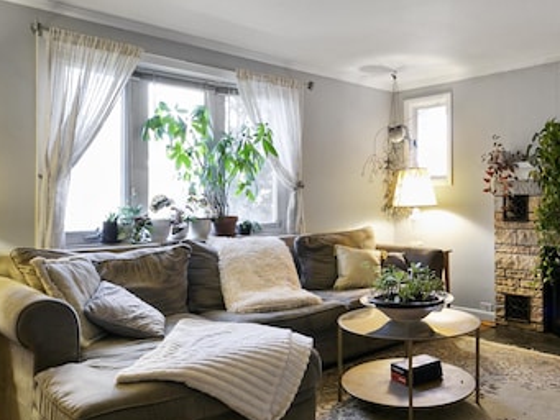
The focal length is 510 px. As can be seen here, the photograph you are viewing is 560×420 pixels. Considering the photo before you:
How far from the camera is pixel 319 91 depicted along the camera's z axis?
486cm

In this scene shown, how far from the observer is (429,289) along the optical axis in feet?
8.72

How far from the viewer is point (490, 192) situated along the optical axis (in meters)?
4.50

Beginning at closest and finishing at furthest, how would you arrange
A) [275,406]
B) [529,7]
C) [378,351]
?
1. [275,406]
2. [529,7]
3. [378,351]

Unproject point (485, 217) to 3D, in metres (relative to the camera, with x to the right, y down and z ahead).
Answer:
(1.94, 0.07, 4.58)

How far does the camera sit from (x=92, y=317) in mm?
2746

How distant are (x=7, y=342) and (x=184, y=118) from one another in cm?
205

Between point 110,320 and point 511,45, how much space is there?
345 cm

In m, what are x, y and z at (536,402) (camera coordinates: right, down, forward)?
(1.43, 1.08, 2.66)

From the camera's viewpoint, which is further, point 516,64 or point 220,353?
point 516,64

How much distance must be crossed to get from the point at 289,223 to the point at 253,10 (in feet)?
6.19

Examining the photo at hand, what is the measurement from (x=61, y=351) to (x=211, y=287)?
49.1 inches

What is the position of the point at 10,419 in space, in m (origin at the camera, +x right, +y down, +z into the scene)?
(-1.18, 0.95, 2.60)

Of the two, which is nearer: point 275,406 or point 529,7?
point 275,406

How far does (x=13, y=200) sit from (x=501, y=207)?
3694 millimetres

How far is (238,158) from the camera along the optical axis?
417 cm

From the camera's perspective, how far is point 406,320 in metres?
2.66

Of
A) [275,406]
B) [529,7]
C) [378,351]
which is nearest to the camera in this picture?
[275,406]

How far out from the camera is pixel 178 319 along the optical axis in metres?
3.16

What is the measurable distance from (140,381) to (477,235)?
357 cm

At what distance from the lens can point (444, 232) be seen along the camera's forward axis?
16.2 feet

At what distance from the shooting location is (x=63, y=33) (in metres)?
3.50
